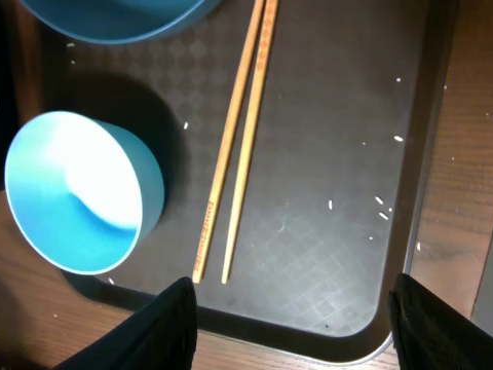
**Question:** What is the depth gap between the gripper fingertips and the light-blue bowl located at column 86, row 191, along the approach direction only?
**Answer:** 7.3 inches

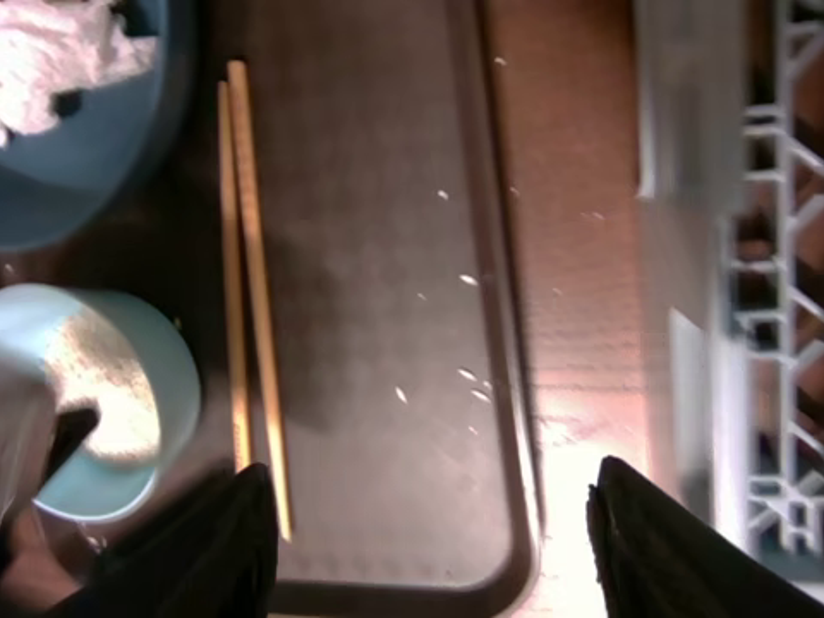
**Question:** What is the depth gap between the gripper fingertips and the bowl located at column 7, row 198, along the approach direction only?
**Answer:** 8.0 inches

